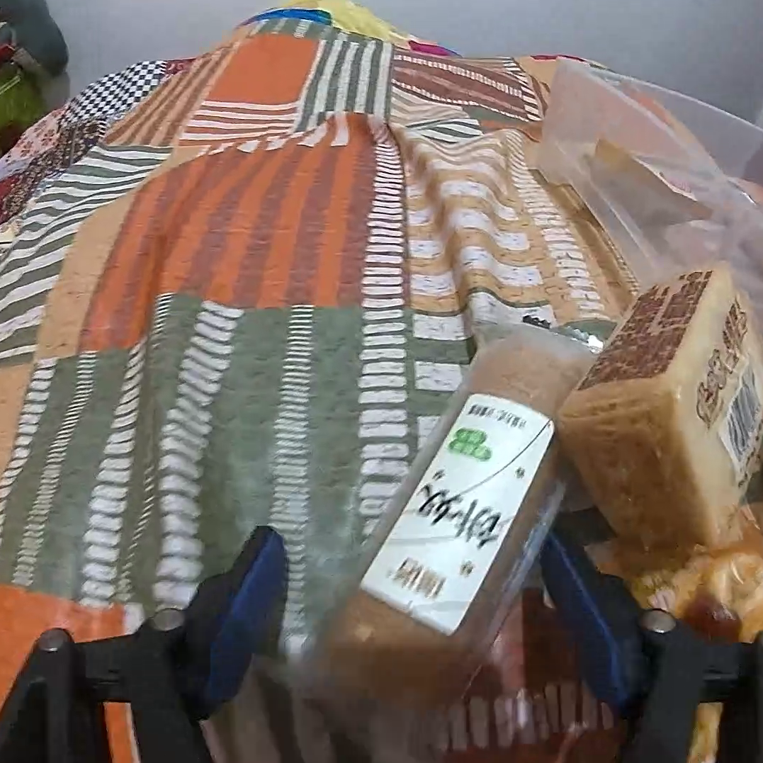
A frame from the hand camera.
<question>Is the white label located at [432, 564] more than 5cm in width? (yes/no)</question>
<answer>No</answer>
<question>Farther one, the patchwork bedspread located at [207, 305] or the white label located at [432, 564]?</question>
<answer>The patchwork bedspread</answer>
